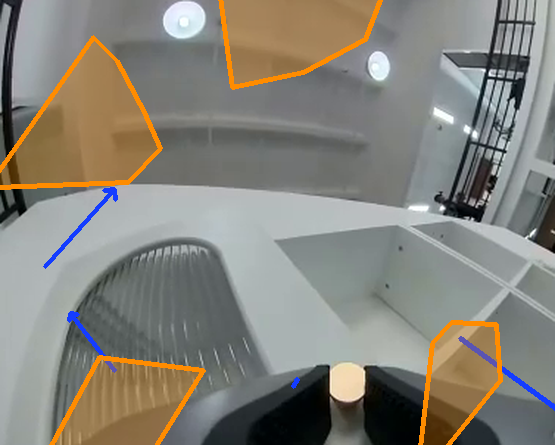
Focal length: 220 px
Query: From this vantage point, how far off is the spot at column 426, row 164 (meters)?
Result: The spot at column 426, row 164 sits about 4.44 m away.
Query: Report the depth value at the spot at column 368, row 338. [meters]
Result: Close to 0.44 m.
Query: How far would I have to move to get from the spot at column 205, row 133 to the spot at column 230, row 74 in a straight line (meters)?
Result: Roughly 1.00 m.
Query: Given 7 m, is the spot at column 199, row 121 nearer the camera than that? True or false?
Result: True
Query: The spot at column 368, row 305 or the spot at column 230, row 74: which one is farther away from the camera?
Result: The spot at column 230, row 74 lies farther out.
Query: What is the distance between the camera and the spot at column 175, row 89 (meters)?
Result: 3.32 m, roughly.
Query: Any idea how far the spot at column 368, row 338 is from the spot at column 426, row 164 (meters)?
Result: Estimated: 5.39 m.
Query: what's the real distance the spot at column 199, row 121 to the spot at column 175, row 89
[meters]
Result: Roughly 0.63 m.
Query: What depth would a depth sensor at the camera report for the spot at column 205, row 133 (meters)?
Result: 3.69 m from the camera.
